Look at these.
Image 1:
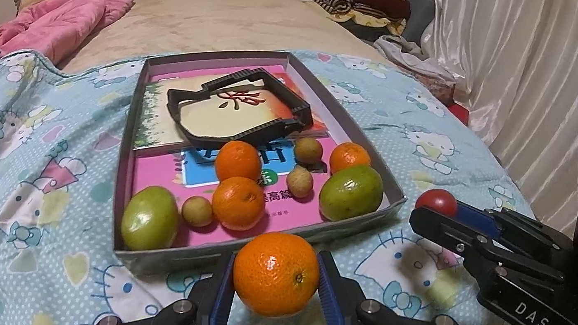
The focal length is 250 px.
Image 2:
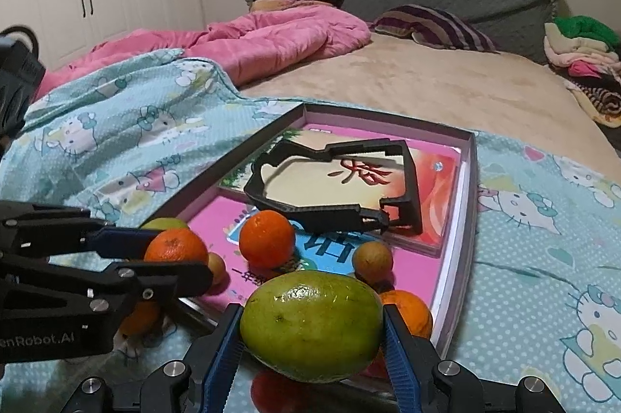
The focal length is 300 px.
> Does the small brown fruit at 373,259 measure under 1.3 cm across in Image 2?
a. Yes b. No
b.
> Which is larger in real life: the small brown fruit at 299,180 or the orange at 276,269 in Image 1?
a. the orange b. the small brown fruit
a.
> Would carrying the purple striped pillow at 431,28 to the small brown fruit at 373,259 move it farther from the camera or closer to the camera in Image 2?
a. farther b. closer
b.
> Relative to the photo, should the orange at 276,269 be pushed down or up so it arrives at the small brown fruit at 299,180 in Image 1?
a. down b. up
b.
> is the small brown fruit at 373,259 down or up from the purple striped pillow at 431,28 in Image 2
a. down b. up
a.
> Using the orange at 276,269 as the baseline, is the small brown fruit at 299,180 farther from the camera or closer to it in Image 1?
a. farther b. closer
a.
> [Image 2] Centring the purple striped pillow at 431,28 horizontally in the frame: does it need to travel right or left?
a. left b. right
a.
